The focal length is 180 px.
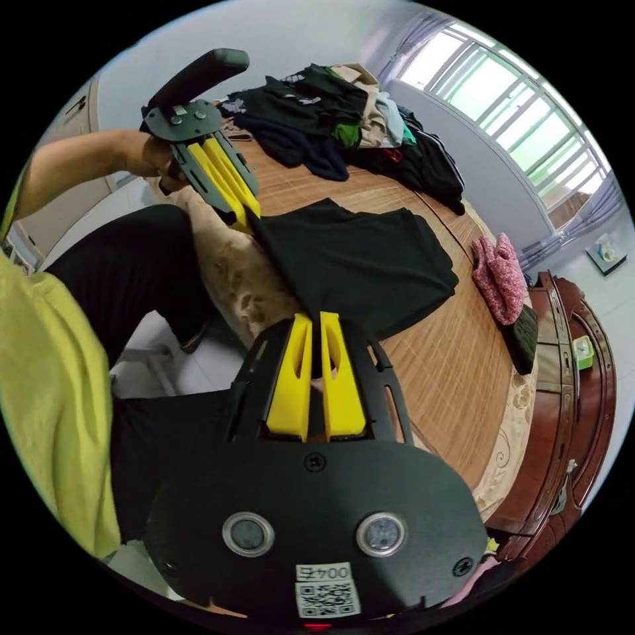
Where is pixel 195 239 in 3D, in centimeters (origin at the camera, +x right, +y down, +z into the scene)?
(-23.6, -15.9, 28.6)

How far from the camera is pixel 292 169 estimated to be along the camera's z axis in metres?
0.368

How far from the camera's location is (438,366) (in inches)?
12.90

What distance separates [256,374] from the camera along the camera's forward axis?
0.078m

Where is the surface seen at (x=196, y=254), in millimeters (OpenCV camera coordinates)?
(-245, -138, 309)

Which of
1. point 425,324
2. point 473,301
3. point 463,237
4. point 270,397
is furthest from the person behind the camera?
point 463,237

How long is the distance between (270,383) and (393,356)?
266 millimetres

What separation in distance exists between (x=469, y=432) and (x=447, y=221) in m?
0.738

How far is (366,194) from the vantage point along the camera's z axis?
16.82 inches

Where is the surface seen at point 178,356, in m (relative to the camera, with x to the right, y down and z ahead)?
(-0.562, 0.135, 0.610)

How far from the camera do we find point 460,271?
48.3cm

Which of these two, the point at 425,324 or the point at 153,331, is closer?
the point at 425,324

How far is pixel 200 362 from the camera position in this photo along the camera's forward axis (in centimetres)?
63.5

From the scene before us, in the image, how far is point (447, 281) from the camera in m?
0.400

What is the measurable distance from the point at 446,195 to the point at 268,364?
0.967 metres

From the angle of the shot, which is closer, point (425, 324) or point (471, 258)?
point (425, 324)

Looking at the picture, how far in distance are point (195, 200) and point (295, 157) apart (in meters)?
0.281

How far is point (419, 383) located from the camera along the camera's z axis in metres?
0.297

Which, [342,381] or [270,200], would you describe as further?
[270,200]

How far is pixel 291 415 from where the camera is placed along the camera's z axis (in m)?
0.064

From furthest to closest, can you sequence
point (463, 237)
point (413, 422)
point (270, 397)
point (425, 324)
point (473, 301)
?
1. point (463, 237)
2. point (473, 301)
3. point (425, 324)
4. point (413, 422)
5. point (270, 397)

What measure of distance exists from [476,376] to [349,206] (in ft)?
1.777

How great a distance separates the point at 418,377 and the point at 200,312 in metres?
0.569
